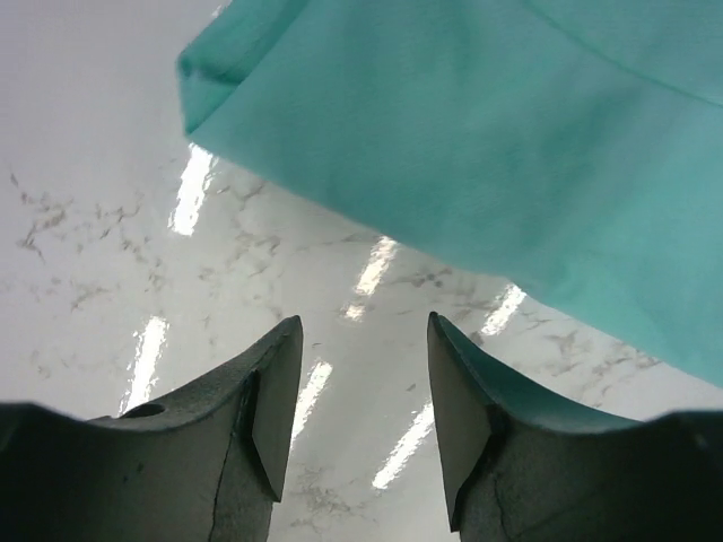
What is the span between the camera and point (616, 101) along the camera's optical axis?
15.9 centimetres

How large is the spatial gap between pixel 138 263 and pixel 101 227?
0.061 ft

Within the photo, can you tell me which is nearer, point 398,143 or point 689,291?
point 398,143

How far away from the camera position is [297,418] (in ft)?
0.737

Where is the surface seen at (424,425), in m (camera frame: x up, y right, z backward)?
(-0.082, 0.030, -0.238)

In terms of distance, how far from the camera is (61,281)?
171 millimetres

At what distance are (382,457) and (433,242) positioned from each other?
0.136 m

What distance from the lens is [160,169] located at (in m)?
0.154

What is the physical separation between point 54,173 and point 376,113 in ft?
0.369

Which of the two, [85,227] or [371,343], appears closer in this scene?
[85,227]

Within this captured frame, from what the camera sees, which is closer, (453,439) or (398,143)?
(453,439)

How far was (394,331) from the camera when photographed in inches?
7.97

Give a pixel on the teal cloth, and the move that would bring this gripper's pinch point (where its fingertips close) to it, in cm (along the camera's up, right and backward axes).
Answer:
[508, 136], offset (6.9, 5.3, -1.2)

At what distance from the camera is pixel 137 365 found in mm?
196

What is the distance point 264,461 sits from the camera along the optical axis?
0.308ft

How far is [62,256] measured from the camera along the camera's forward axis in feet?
0.544

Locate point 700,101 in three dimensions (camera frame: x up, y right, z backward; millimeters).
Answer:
(64, 124, -162)

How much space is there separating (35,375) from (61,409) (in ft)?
0.073
